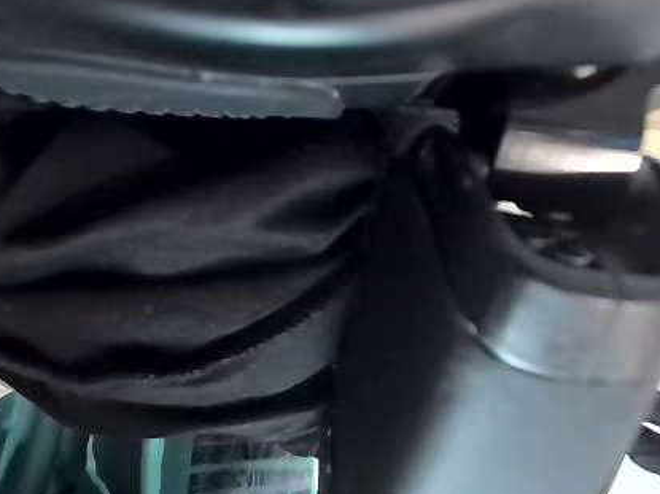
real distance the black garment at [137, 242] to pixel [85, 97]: 2.1 cm.
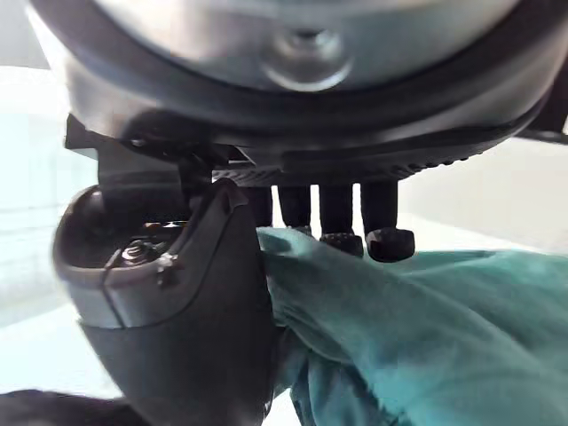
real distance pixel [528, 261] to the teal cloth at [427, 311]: 6.4 cm.
